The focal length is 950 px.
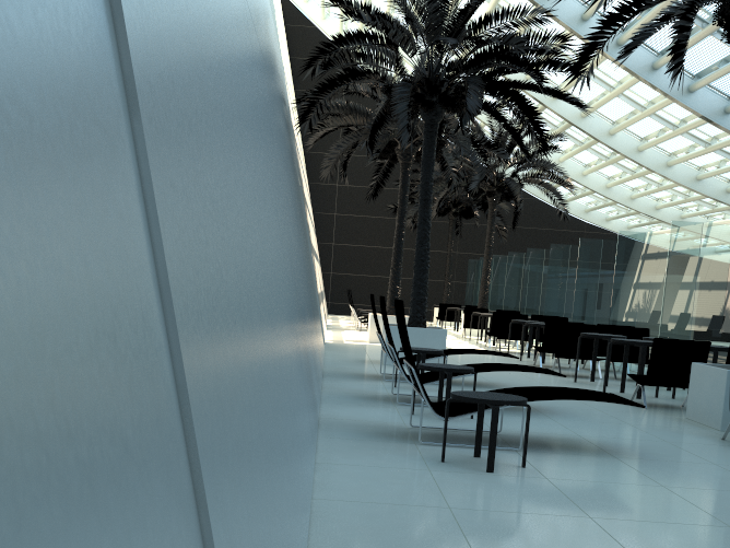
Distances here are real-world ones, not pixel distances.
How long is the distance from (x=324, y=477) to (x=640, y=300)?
535 inches

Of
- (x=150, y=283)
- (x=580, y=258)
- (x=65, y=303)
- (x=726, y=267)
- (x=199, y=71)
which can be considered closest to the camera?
(x=65, y=303)

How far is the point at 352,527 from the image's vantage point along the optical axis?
188 inches

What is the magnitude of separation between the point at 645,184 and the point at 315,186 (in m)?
13.7

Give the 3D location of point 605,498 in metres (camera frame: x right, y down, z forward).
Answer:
(1.55, 1.43, 6.04)

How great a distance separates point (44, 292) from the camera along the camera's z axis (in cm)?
104

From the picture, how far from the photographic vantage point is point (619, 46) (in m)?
22.3

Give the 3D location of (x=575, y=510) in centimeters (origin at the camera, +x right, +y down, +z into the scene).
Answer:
(126, 141, 561)

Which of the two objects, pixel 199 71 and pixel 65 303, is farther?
pixel 199 71

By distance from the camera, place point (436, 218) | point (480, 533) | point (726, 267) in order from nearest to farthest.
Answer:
1. point (480, 533)
2. point (726, 267)
3. point (436, 218)

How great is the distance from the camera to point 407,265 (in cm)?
4090

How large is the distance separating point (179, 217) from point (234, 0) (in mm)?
3744

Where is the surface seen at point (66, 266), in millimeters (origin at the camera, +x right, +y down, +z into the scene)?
(-359, -9, 1144)

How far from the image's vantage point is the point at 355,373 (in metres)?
13.7

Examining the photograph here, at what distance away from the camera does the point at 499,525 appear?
16.7 feet

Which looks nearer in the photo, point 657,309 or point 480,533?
point 480,533

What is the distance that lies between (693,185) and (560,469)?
23.3 meters

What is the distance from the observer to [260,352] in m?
3.48

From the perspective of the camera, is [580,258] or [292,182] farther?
[580,258]

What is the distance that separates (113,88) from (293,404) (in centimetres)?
354

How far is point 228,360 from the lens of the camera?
246cm

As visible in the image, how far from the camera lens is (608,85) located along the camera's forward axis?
25489 mm

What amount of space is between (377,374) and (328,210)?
2745 cm
